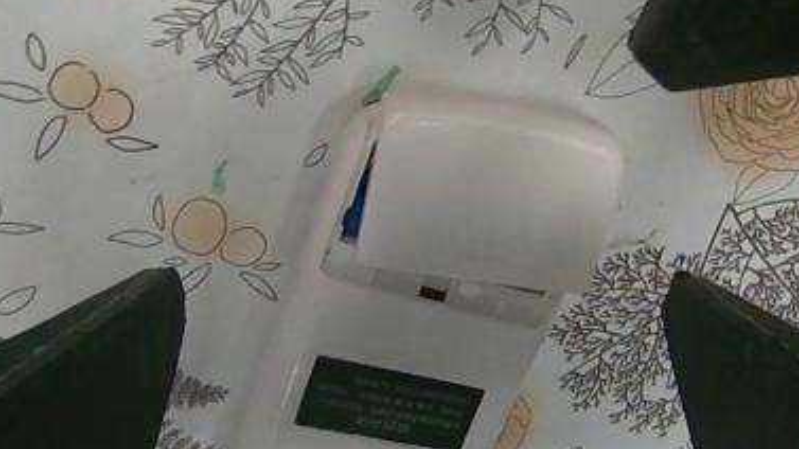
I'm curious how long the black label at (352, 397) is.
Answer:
3.7 centimeters
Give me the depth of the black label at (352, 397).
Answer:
17.1 centimeters
